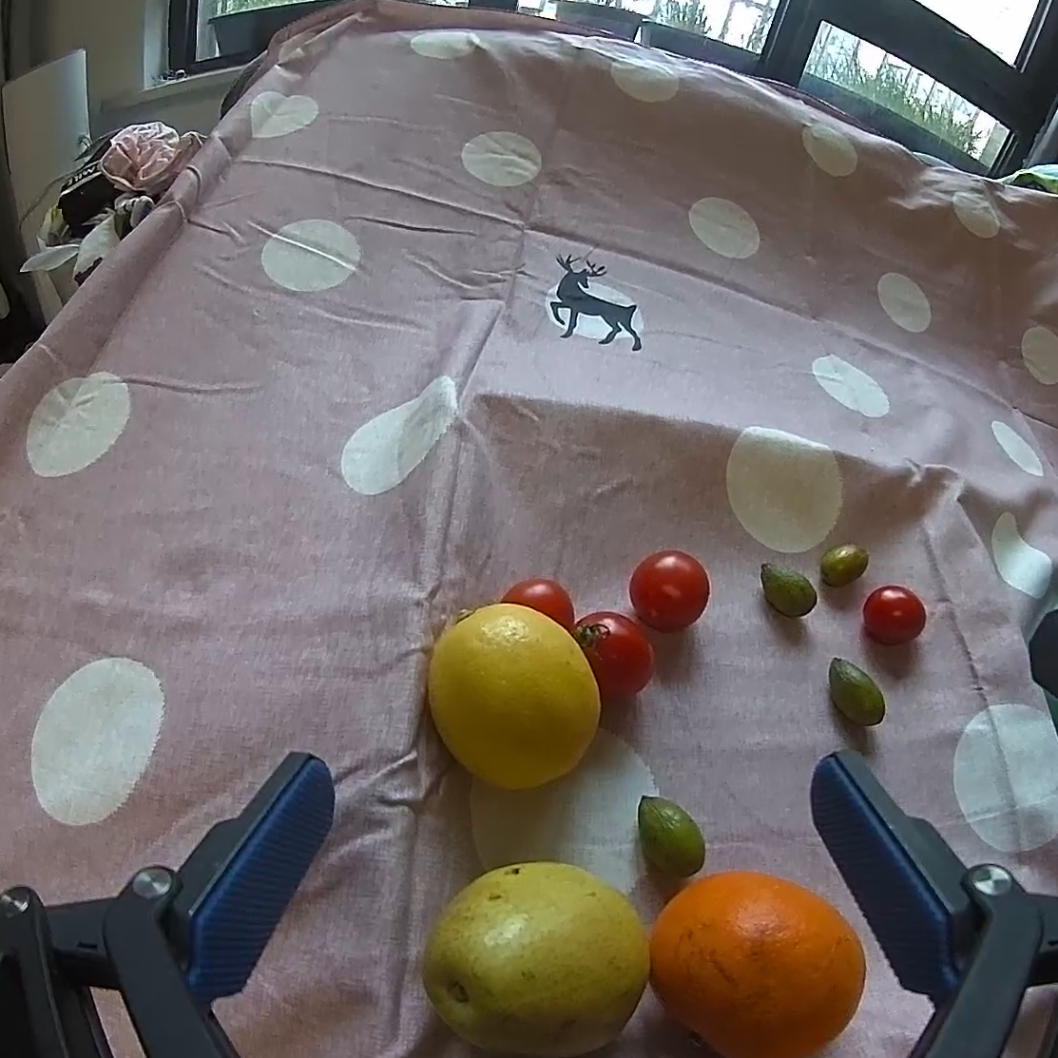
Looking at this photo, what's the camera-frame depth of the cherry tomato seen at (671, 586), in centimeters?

Approximately 21 centimeters.

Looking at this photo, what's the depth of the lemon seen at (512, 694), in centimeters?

Approximately 15 centimeters.

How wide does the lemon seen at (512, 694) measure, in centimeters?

Around 5 centimeters, I'd say.

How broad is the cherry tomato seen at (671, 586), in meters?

0.03 meters or so.

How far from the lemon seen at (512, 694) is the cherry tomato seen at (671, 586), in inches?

It comes to 3 inches.

